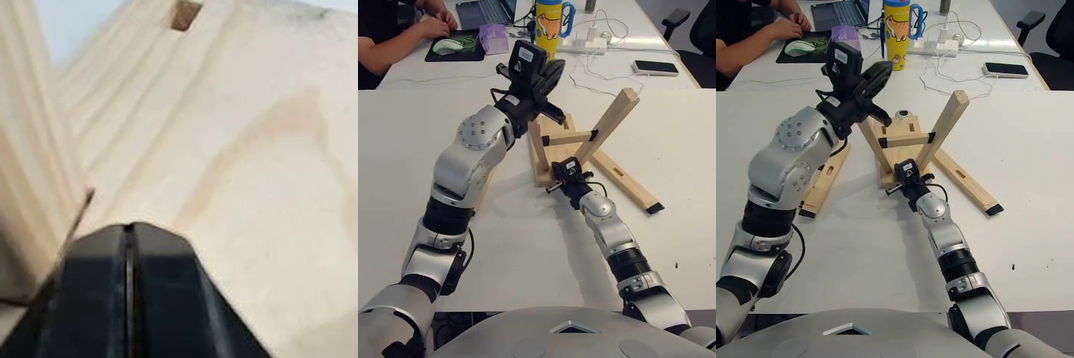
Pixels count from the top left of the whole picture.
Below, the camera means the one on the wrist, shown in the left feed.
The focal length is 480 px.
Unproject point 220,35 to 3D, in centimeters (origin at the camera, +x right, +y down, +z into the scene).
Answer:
(1.5, -5.2, 18.6)

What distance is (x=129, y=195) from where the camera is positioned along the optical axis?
115 millimetres

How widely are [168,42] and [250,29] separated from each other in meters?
0.04

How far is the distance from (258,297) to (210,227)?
2.0 cm

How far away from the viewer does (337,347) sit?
9.8cm

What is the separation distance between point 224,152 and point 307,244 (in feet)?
0.11

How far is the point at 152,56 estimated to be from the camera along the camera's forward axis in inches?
6.57

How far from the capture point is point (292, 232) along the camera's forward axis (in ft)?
0.39

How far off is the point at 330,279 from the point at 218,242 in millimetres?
26

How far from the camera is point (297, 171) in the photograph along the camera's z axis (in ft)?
0.45

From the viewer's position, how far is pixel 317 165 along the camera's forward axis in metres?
0.14

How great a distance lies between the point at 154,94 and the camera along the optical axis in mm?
151

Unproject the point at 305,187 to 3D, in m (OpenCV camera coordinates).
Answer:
(0.032, 0.003, 0.132)

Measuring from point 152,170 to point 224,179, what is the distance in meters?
0.02

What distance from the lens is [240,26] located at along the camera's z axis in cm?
19.5

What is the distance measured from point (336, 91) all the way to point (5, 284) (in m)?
0.13

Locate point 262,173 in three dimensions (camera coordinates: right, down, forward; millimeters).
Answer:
(22, -1, 132)

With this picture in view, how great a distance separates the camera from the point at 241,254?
0.11 metres
